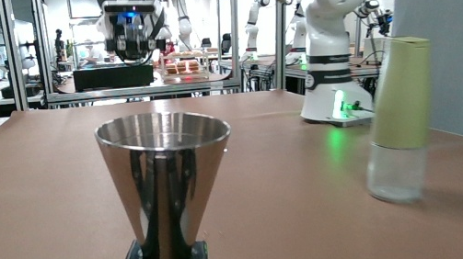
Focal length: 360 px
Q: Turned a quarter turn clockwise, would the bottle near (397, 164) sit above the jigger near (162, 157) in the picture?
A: no
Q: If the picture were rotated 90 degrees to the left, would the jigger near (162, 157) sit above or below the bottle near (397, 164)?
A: below
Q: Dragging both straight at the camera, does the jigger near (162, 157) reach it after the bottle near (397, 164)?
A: no
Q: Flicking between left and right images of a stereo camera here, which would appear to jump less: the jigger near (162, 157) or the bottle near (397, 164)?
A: the bottle
